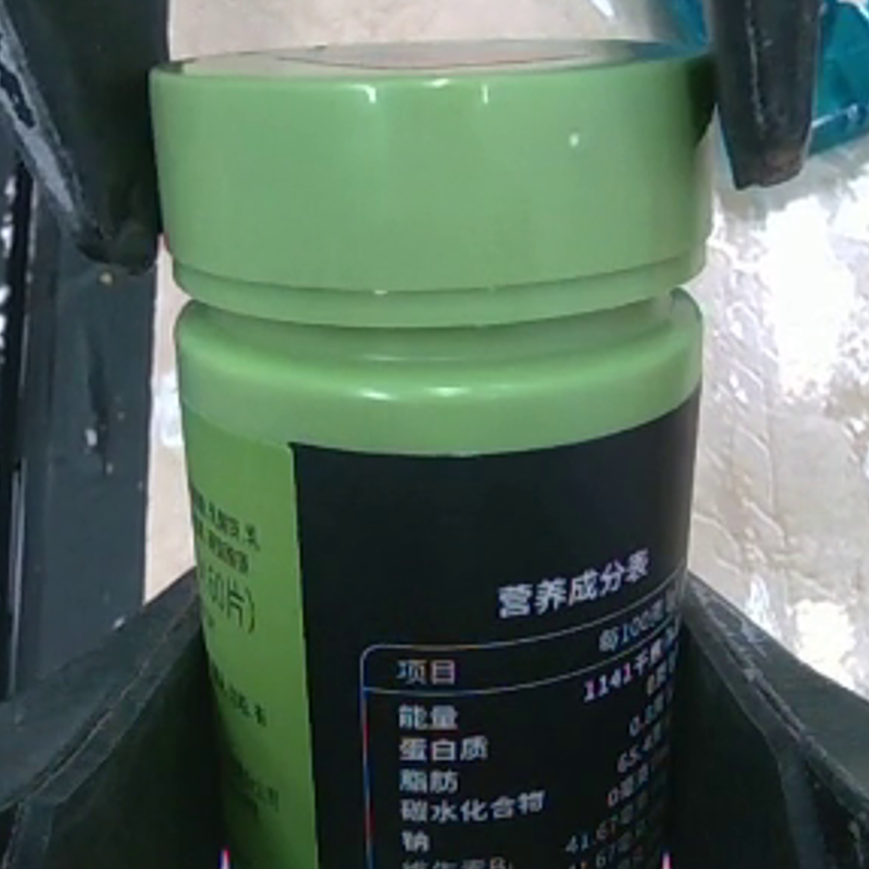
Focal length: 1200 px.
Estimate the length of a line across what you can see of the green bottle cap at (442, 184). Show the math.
Physical size ≈ 4.4 cm
Edge pixels: (161, 184), (707, 184)
Apparent size = 707 - 161 = 546 px
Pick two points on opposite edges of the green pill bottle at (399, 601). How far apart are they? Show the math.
Physical size ≈ 4.3 cm
Edge pixels: (204, 601), (676, 601)
Apparent size = 676 - 204 = 472 px
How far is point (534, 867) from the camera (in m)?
0.110
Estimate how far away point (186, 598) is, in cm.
12.9
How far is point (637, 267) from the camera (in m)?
0.093
